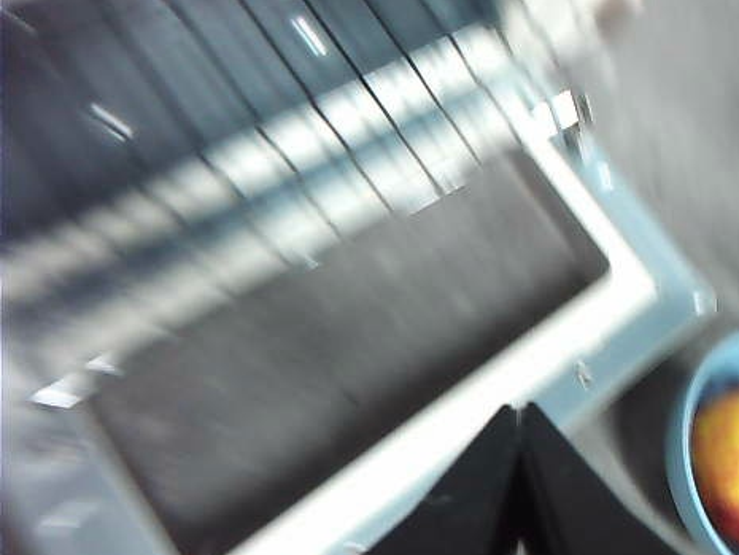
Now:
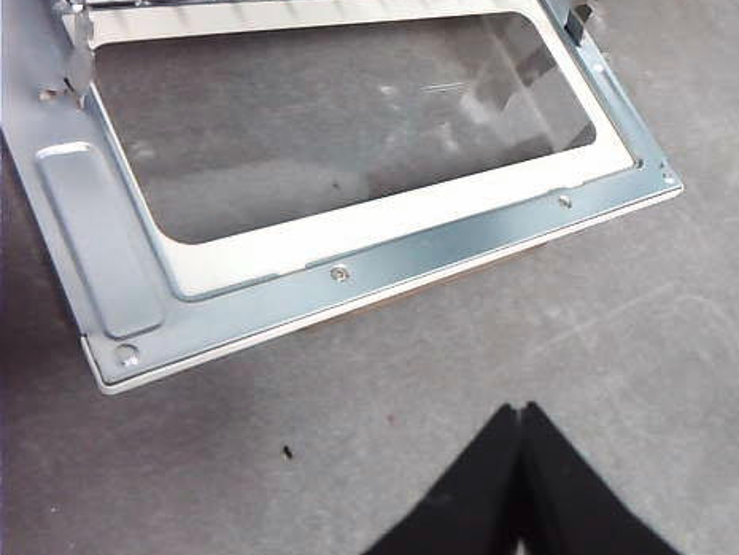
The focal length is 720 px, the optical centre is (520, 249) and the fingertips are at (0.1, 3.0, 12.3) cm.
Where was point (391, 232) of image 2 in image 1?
[405, 479]
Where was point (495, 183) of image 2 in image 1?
[507, 366]
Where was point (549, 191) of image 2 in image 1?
[565, 361]
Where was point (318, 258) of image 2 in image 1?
[331, 542]
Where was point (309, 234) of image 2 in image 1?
[324, 513]
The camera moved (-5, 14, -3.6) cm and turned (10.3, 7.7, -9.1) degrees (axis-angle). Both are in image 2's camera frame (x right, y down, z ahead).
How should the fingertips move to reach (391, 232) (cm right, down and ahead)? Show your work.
In image 1: (405, 479)
Lens distortion: small
Corrected for the turn = (405, 479) rotated by (-10.3, -7.7, 9.1) degrees = (239, 611)
Parallax in y = 611 - 232 = 379 px
Pixels from centre = 611 - 249 = 362 px
Depth = (focal length * move down - pixels from centre * move ahead) / parallax = (720 * 14 - 362 * (-3.6)) / 379 = (10080 - (-1303.2)) / 379 = 11383.2 / 379 = 30.0 cm
Right of the camera = (x - centre x) * depth / focal length = (391 - 520) * 30.0 / 720 = -5.4 cm
Down from the camera = (y - centre y) * depth / focal length = (232 - 249) * 30.0 / 720 = -0.7 cm
Offset = (right, down, depth) - fingertips = (-5.4, -0.7, 30.0) - (0.1, 3.0, 12.3) = (-5.5, -3.7, 17.7) cm
Between the fingers? no
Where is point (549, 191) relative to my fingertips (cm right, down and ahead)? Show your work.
In image 1: (565, 361)
Lens distortion: small
Corrected for the turn = (565, 361) rotated by (-10.3, -7.7, 9.1) degrees = (438, 497)
Parallax in y = 497 - 191 = 306 px
Pixels from centre = 497 - 249 = 248 px
Depth = (focal length * move down - pixels from centre * move ahead) / parallax = (720 * 14 - 248 * (-3.6)) / 306 = (10080 - (-892.8)) / 306 = 10972.8 / 306 = 35.9 cm
Right of the camera = (x - centre x) * depth / focal length = (549 - 520) * 35.9 / 720 = 1.4 cm
Down from the camera = (y - centre y) * depth / focal length = (191 - 249) * 35.9 / 720 = -2.9 cm
Offset = (right, down, depth) - fingertips = (1.4, -2.9, 35.9) - (0.1, 3.0, 12.3) = (1.3, -5.9, 23.6) cm
Between the fingers? no
